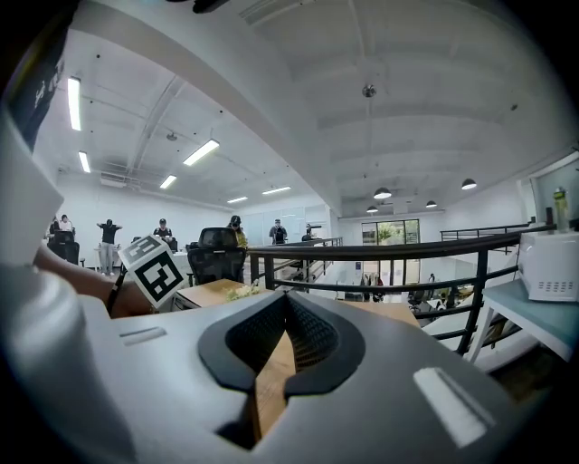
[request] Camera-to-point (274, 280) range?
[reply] 95 cm
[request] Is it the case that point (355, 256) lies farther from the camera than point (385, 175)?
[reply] No
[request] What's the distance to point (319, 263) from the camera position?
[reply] 314 cm
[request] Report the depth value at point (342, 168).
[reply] 492 cm
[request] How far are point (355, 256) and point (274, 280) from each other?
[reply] 58 cm
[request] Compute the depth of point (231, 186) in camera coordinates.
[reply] 619 cm
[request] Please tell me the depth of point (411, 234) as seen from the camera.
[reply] 552 cm
